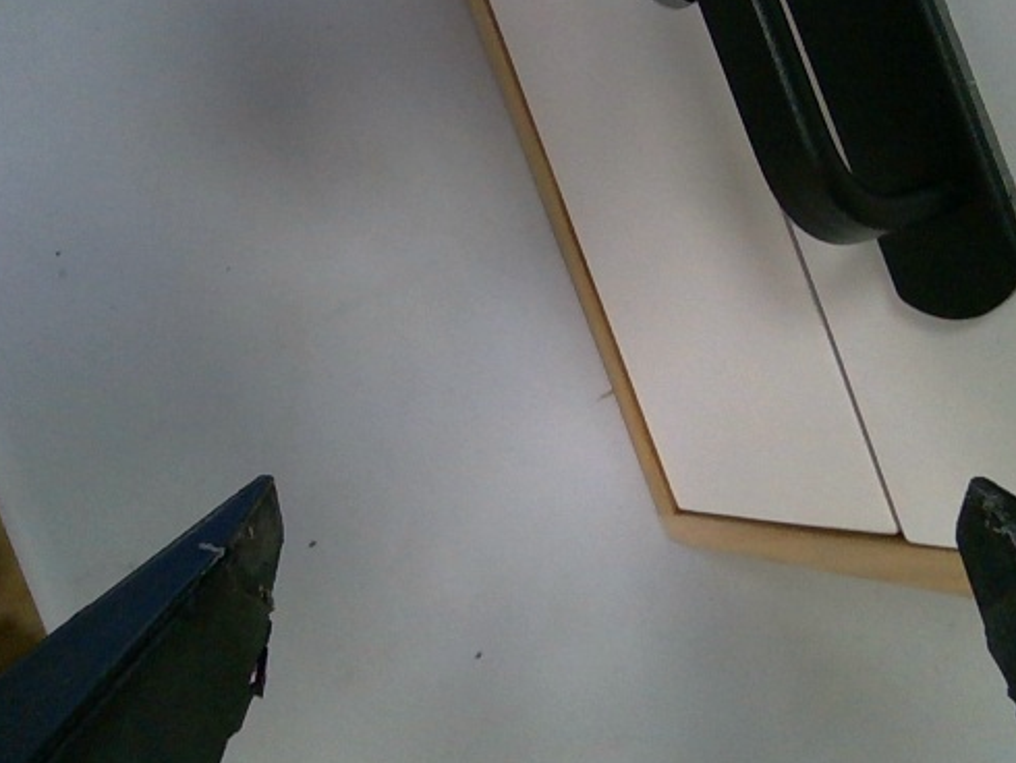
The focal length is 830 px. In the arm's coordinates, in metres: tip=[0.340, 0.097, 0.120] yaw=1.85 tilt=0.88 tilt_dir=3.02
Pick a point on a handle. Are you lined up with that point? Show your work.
Handle: pixel (830, 40)
Going straight down, the gripper lands at: (311, 519)
Error right in the image ≈ 0.052 m
Error up in the image ≈ 0.084 m
Image right, in the arm's axes = (cos(yaw), sin(yaw)) = (cos(1.85), sin(1.85)) = (-0.276, 0.961)
Image up, in the arm's axes = (-sin(yaw), cos(yaw)) = (-0.961, -0.276)
Move = error right × image right + error up × image up = 0.052 × (-0.276, 0.961) + 0.084 × (-0.961, -0.276) = (-0.095, 0.027) m
Target = tip + move = (0.340, 0.097) + (-0.095, 0.027) = (0.245, 0.124) m
Length of the move = √((-0.095)² + 0.027²) = 0.099 m
Lined up (within 0.02 m)? 0.099 ≥ 0.02, so no
